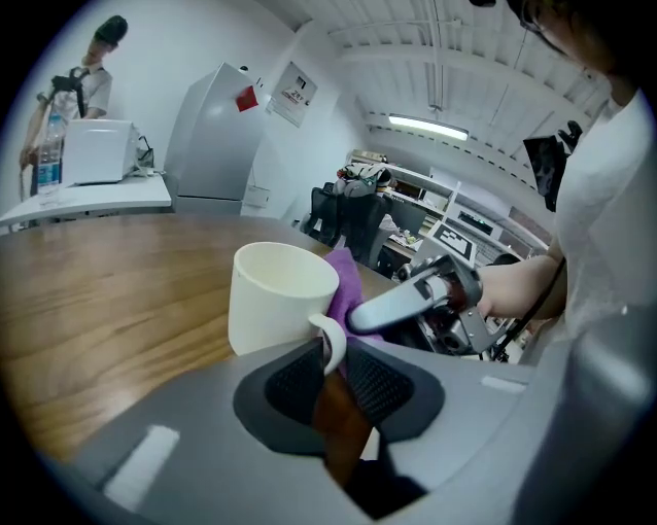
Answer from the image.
From the lens, point (353, 159) is about 274 cm away.
The 3D distance between point (407, 337) and point (353, 159) comes to 338 cm.
Between point (218, 290) and point (460, 188), the distance is 409 cm.
The distance from the camera to point (231, 212) comes out to 112 cm.
Comparing point (218, 290) with point (351, 133), the object at greater depth is point (351, 133).
